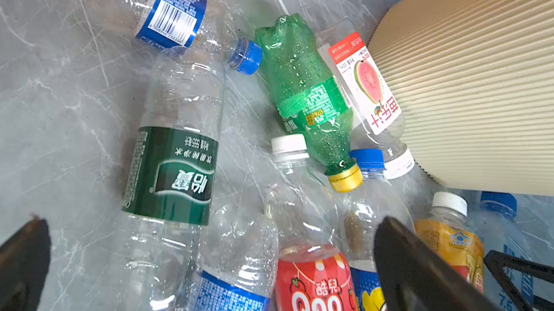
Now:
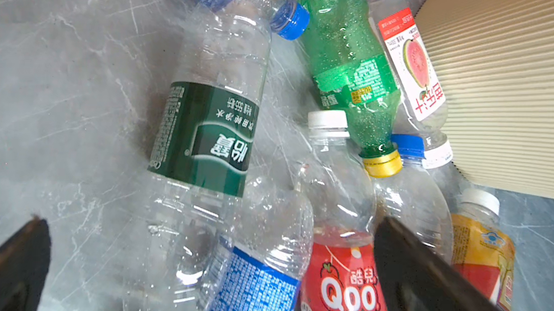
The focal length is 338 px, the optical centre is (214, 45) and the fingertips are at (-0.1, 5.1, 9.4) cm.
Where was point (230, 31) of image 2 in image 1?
[188, 76]
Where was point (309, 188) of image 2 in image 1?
[280, 210]
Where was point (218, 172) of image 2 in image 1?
[183, 204]
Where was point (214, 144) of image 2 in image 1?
[174, 179]
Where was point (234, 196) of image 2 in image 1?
[197, 225]
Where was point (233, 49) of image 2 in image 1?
[191, 92]
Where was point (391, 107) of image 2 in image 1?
[344, 125]
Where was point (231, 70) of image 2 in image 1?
[189, 111]
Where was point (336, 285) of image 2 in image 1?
[304, 298]
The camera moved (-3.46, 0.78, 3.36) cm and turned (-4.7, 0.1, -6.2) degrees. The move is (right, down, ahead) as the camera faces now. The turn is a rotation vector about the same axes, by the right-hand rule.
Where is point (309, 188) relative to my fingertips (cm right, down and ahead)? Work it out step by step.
Same point in image 1: (280, 210)
Lens distortion: small
Without the rotation = (280, 210) rotated by (4.7, -0.1, 6.2) degrees = (261, 183)
Shift in x = 261 - 309 = -48 px
Pixels from centre = 261 - 214 = 47 px
Depth = (focal length * move right - pixels from centre * move ahead) / shift = (338 * (-3.46) - 47 * 3.36) / (-48) = (-1169.48 - 157.92) / (-48) = -1327.4 / (-48) = 27.7 cm
Right of the camera ≈ 7.8 cm
Down from the camera ≈ 10.9 cm
Offset = (right, down, depth) - fingertips = (7.8, 10.9, 27.7) - (-0.1, 5.1, 9.4) = (7.9, 5.8, 18.3) cm
Is that point where the fingertips would close? no
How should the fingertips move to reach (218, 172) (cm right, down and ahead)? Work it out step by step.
Same point in image 1: (183, 204)
Lens distortion: small
Without the rotation = (183, 204) rotated by (4.7, -0.1, 6.2) degrees = (168, 167)
Shift in x = 168 - 218 = -50 px
Pixels from centre = 168 - 214 = -46 px
Depth = (focal length * move right - pixels from centre * move ahead) / shift = (338 * (-3.46) - (-46) * 3.36) / (-50) = (-1169.48 - (-154.56)) / (-50) = -1014.92 / (-50) = 20.3 cm
Right of the camera ≈ 0.3 cm
Down from the camera ≈ 7.1 cm
Offset = (right, down, depth) - fingertips = (0.3, 7.1, 20.3) - (-0.1, 5.1, 9.4) = (0.4, 2.0, 10.9) cm
Is that point where the fingertips would close? no
